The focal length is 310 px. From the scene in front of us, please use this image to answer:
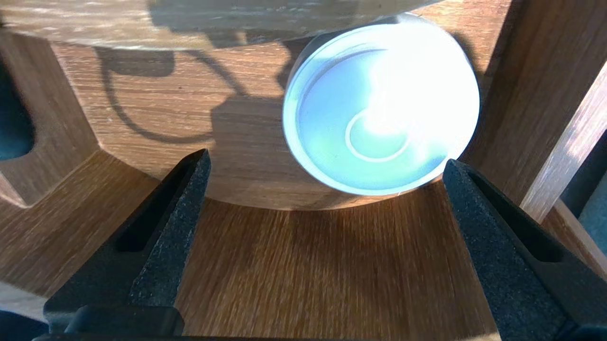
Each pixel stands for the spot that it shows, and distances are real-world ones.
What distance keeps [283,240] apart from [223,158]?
7.1 cm

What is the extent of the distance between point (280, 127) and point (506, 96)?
0.403 feet

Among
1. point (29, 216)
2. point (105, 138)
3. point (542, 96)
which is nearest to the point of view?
point (542, 96)

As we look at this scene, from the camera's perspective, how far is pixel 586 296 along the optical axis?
6.4cm

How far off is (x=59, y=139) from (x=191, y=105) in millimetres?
85

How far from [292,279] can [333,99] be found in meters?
0.117

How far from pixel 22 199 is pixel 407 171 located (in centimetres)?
21.0

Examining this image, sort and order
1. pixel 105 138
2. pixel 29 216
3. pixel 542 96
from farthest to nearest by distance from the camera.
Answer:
pixel 105 138 → pixel 29 216 → pixel 542 96

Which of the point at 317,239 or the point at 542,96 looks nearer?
the point at 542,96

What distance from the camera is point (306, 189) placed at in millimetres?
224

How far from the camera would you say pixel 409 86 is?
0.120 metres

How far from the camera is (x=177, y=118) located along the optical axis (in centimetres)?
20.2

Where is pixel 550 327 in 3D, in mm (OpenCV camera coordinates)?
(52, 32, 64)

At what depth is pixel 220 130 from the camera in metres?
0.204

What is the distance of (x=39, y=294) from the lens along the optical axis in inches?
6.15

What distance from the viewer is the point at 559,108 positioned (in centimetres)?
11.3

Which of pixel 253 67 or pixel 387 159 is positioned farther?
pixel 253 67

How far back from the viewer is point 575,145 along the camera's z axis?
114 mm

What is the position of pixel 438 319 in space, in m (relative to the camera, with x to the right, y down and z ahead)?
(0.063, 0.068, 0.144)

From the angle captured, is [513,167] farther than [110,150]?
No

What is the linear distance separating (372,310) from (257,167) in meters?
0.117

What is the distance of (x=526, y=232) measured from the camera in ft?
0.268

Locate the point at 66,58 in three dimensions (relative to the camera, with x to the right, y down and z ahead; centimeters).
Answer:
(-14.5, -7.1, 18.7)
